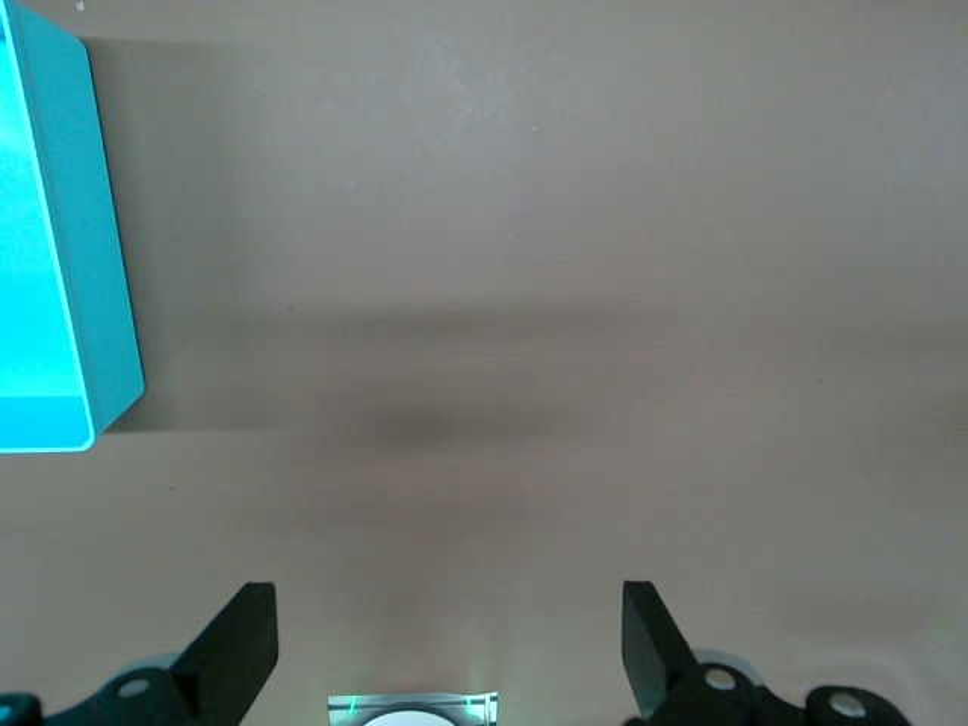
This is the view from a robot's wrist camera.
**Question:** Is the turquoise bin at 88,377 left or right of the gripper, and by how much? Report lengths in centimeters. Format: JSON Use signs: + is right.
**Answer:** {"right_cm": -30.0}

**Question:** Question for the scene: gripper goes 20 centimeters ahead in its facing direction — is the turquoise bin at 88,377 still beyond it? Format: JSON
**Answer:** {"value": true}

